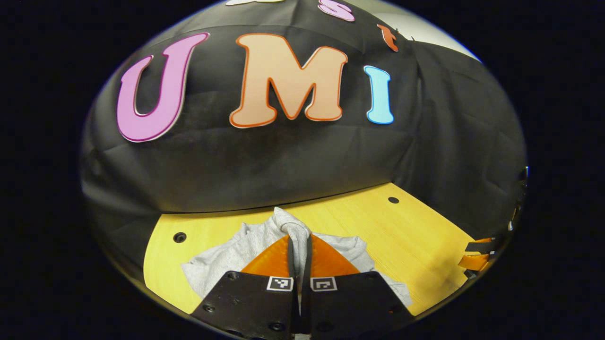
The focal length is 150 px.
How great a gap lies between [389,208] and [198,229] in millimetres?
710

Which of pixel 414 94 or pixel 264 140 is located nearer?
pixel 264 140

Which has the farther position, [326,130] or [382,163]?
[382,163]

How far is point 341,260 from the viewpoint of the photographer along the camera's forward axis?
0.086m

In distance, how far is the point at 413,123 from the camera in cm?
55.2

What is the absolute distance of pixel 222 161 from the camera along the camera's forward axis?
35.9cm

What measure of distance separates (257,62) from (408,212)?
2.563 feet

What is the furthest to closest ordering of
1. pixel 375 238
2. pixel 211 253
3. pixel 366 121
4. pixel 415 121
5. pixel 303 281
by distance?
pixel 415 121 > pixel 366 121 > pixel 375 238 > pixel 211 253 > pixel 303 281

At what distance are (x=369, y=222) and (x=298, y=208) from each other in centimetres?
26.2

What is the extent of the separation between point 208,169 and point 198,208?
171mm

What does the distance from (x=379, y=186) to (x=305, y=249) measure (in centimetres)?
70.8

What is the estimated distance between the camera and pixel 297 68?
31.3 cm

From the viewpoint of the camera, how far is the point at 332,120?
43.0cm

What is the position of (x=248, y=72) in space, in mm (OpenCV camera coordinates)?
(-127, -268, 272)

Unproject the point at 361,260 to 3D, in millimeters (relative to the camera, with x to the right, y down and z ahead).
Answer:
(147, 249, 294)

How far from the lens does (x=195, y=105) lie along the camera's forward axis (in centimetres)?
25.7

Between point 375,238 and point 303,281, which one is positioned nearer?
point 303,281

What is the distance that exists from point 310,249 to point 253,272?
5.1cm

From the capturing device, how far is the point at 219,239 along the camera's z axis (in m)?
0.352

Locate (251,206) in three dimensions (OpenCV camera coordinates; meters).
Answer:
(-0.165, 0.129, 0.467)

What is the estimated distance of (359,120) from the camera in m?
0.452

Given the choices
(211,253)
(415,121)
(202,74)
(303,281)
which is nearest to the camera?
(303,281)

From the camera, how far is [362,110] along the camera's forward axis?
43.7 cm
